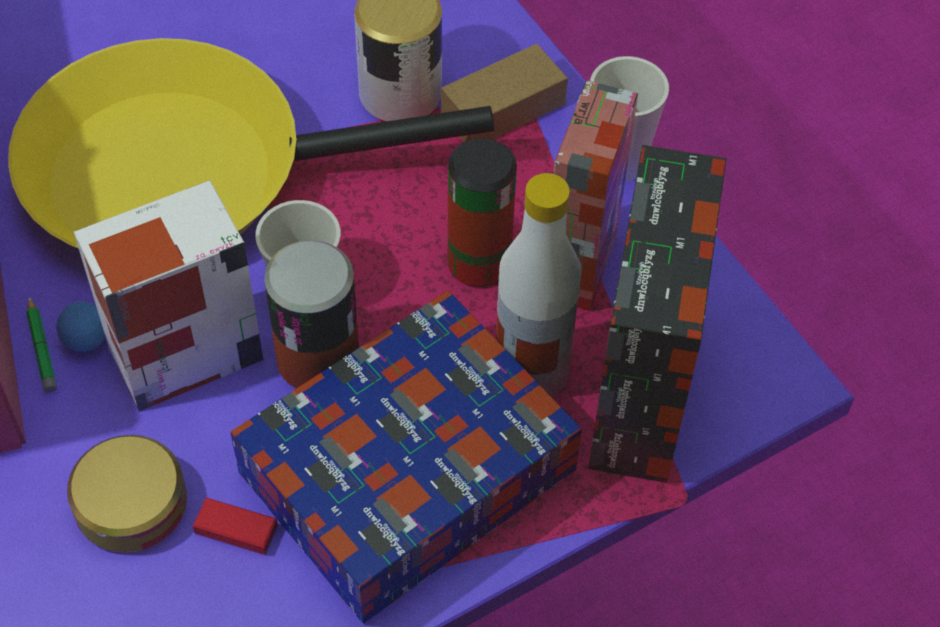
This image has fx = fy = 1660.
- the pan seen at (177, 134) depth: 5 ft
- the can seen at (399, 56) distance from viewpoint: 5 ft
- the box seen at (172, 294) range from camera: 4 ft
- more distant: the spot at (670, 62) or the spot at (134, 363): The spot at (670, 62)
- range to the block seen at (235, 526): 4 ft
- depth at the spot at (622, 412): 4 ft
